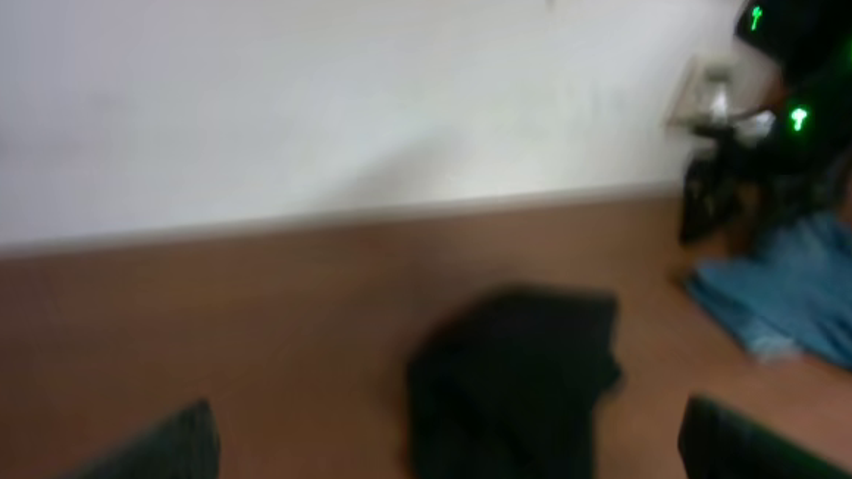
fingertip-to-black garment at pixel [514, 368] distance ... 35.4 centimeters
